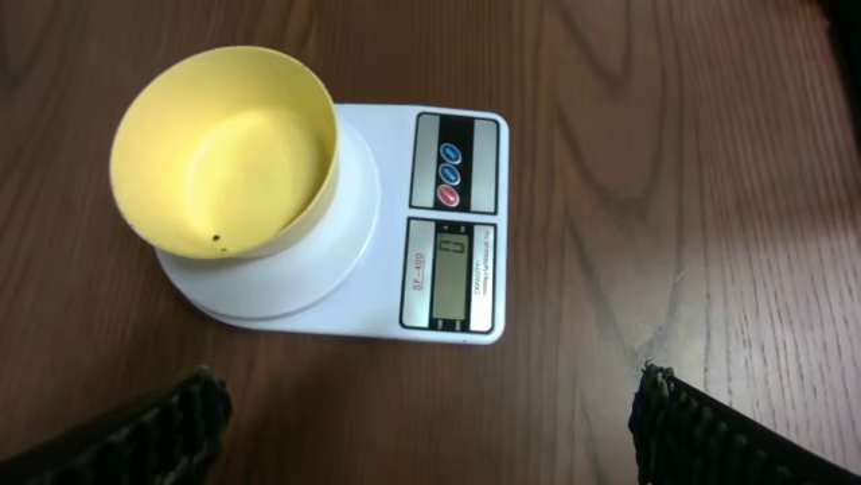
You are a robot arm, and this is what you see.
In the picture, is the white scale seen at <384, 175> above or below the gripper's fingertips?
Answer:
above
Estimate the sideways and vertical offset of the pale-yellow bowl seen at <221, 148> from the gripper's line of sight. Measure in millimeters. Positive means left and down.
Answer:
(129, -7)
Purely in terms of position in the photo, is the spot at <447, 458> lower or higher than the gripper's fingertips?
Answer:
lower
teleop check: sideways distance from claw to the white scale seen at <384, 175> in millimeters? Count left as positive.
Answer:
31
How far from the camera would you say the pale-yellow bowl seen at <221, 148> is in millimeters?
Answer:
266
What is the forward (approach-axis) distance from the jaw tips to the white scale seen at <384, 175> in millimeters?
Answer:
199
